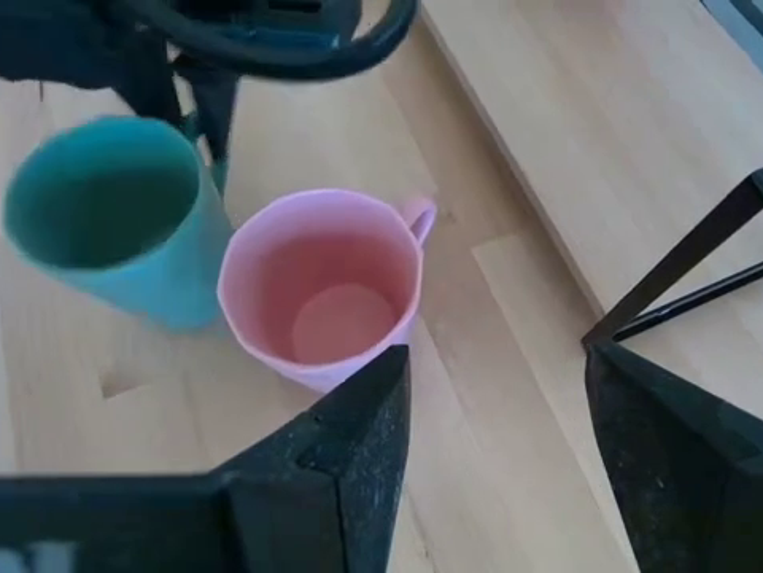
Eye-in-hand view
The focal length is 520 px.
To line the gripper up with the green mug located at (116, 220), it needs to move 0.19 m to the left.
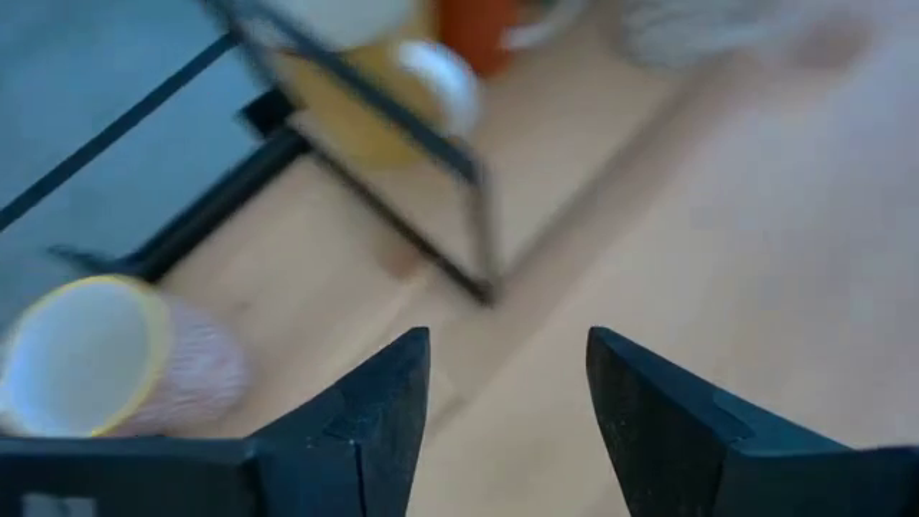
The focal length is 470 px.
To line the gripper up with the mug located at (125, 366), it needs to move 0.18 m to the left.
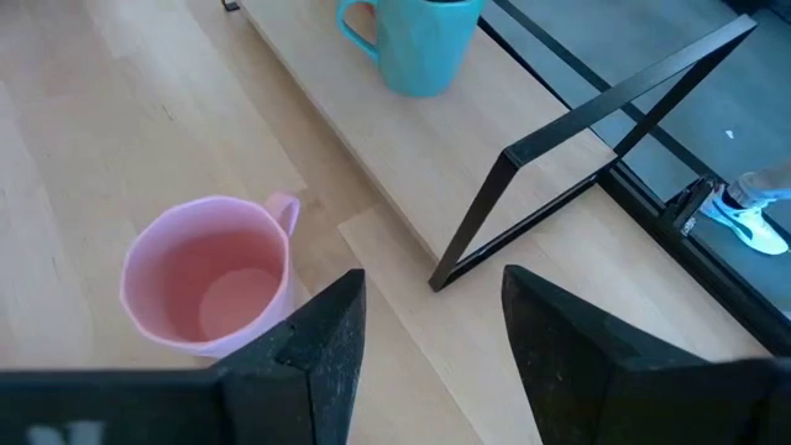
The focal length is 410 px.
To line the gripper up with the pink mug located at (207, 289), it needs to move 0.15 m to the left.
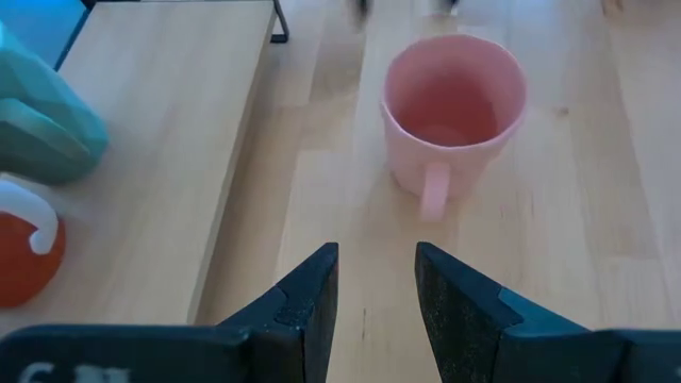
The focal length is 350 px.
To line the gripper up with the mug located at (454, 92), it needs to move 0.07 m to the right.
